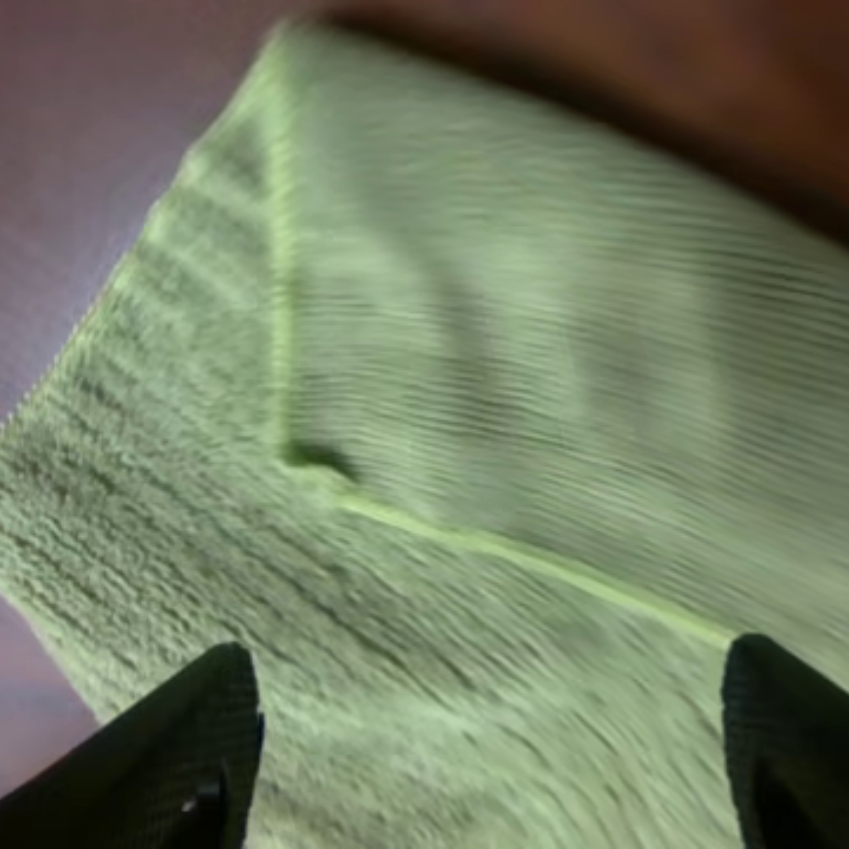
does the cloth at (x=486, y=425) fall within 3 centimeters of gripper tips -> No
